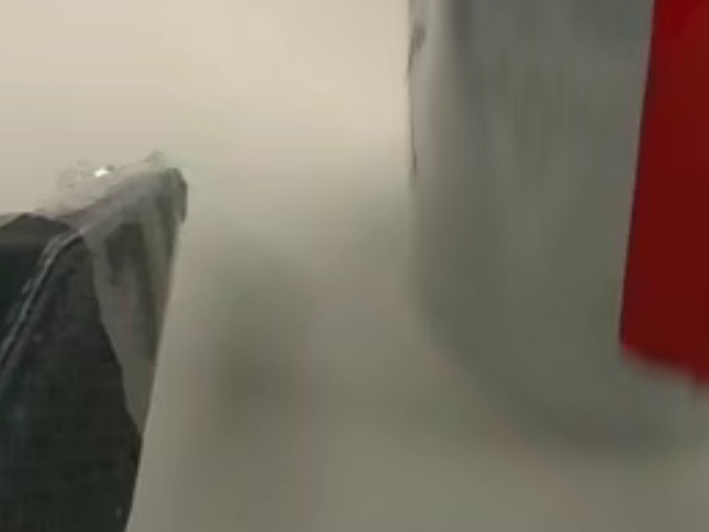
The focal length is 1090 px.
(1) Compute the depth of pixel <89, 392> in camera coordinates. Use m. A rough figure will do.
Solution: 0.08 m
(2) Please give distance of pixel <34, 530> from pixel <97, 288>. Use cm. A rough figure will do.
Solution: 2 cm
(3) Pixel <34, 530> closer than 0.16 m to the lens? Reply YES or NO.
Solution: YES
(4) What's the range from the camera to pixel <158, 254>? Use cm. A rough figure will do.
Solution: 10 cm
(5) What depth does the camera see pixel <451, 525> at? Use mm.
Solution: 111 mm
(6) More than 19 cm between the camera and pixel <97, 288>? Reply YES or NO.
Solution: NO
